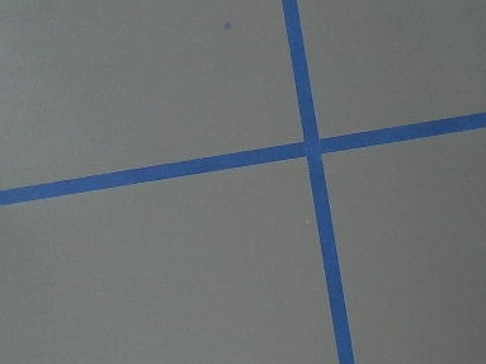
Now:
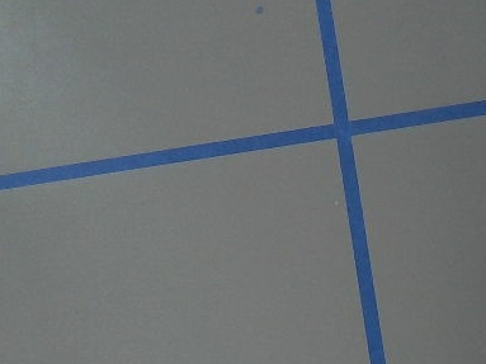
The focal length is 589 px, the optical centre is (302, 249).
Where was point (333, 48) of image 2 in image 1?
[302, 66]
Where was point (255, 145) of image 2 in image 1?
[224, 164]
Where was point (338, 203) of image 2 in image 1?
[308, 222]
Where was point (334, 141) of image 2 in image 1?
[304, 159]
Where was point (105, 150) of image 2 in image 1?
[72, 170]
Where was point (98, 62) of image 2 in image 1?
[63, 80]
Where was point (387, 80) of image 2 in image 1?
[357, 98]
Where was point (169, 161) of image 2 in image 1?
[137, 181]
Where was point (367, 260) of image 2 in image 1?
[338, 280]
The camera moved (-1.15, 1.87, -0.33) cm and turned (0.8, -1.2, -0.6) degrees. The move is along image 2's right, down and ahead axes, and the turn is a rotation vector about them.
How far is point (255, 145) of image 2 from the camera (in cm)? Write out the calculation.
In image 1: (224, 164)
Lens distortion: small
Corrected for the turn = (224, 164) rotated by (-0.8, 1.2, 0.6) degrees = (238, 172)
Parallax in y = 172 - 145 = 27 px
Pixels from centre = 172 - 249 = -77 px
Depth = (focal length · move down - pixels from centre · move ahead) / parallax = (589 · 1.87 - (-77) · (-0.33)) / 27 = (1101.43 - 25.41) / 27 = 1076.02 / 27 = 39.9 cm
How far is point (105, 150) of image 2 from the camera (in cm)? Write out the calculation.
In image 1: (72, 170)
Lens distortion: small
Corrected for the turn = (72, 170) rotated by (-0.8, 1.2, 0.6) degrees = (87, 177)
Parallax in y = 177 - 150 = 27 px
Pixels from centre = 177 - 249 = -72 px
Depth = (focal length · move down - pixels from centre · move ahead) / parallax = (589 · 1.87 - (-72) · (-0.33)) / 27 = (1101.43 - 23.76) / 27 = 1077.67 / 27 = 39.9 cm
